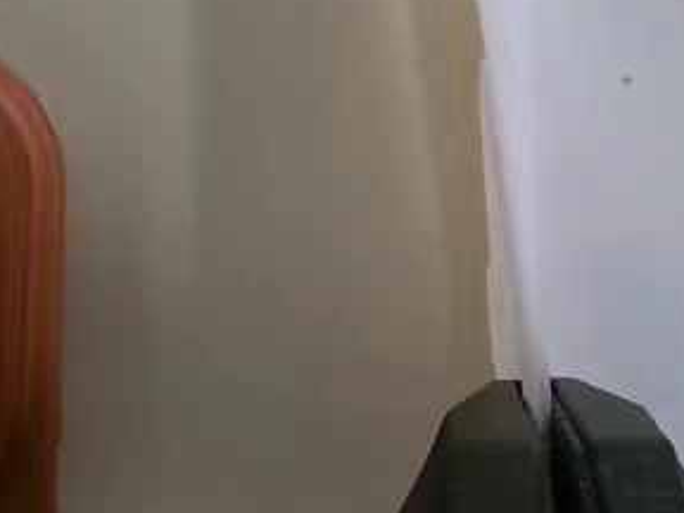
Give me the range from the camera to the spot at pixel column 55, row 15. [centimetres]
11.1 centimetres.
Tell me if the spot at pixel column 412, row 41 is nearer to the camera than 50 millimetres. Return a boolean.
False
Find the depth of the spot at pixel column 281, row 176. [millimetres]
121 millimetres, roughly.
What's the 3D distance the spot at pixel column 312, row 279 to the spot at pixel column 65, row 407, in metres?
About 0.035 metres, straight-line.
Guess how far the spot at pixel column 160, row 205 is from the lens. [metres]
Looks like 0.111 metres.
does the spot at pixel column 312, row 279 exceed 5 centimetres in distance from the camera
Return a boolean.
True
